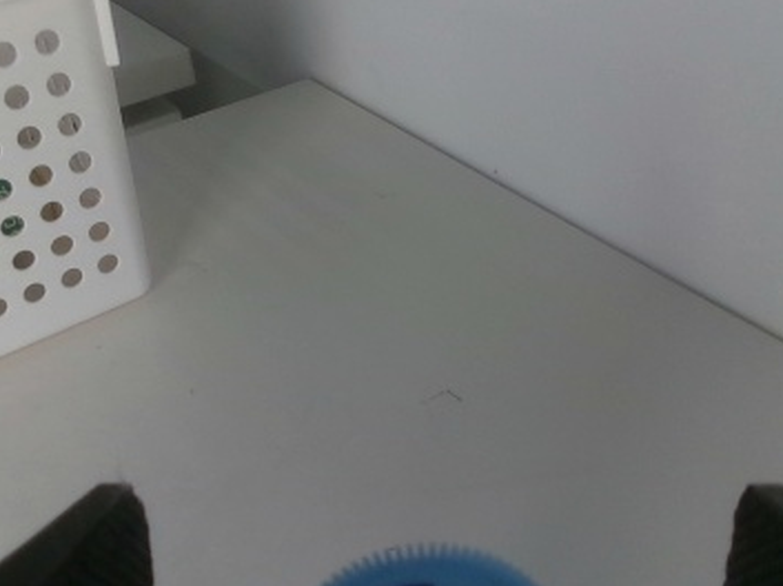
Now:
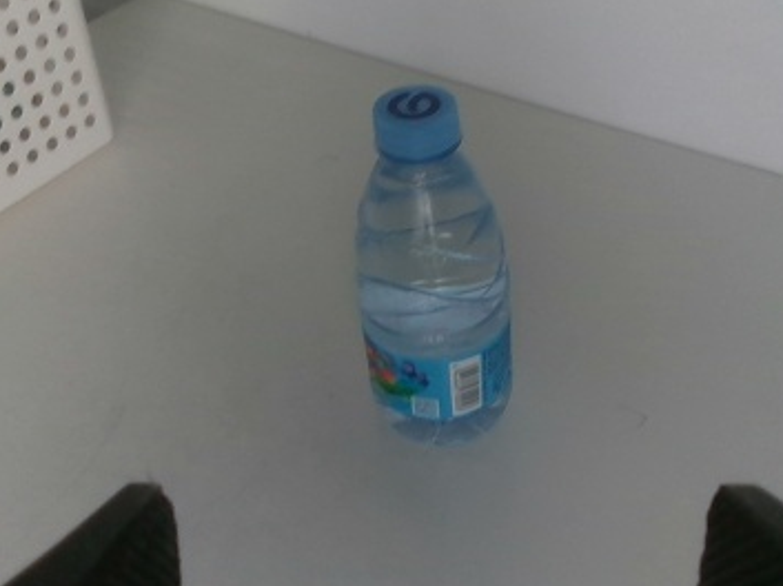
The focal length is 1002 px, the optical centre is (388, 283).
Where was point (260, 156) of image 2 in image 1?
[350, 364]
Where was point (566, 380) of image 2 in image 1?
out of view
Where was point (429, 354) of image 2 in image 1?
out of view
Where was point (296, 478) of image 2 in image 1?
out of view
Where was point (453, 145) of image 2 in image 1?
out of view
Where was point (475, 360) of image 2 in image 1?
out of view
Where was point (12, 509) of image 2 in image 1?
out of view
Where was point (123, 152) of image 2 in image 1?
[160, 309]
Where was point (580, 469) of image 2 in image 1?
out of view
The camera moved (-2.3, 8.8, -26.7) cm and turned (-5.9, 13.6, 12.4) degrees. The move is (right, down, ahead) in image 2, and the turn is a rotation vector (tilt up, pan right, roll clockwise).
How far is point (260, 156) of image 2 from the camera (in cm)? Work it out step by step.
Match in image 1: (350, 364)
Lens distortion: small
With the camera's turn undone = (350, 364) rotated by (5.9, -13.6, -12.4) degrees = (115, 295)
Disparity in x = 115 − 260 = -145 px
Pixels from centre = 115 − 388 = -273 px
Depth = (focal length × move right − pixels from centre × move ahead) ÷ disparity = (1002 × (-2.3) − (-273) × (-26.7)) ÷ (-145) = (-2304.6 − 7289.1) ÷ (-145) = -9593.7 ÷ (-145) = 66.2 cm
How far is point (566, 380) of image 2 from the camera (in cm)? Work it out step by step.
Match in image 1: out of view, so can't triangulate
Depth by eye ≈ 49.1 cm
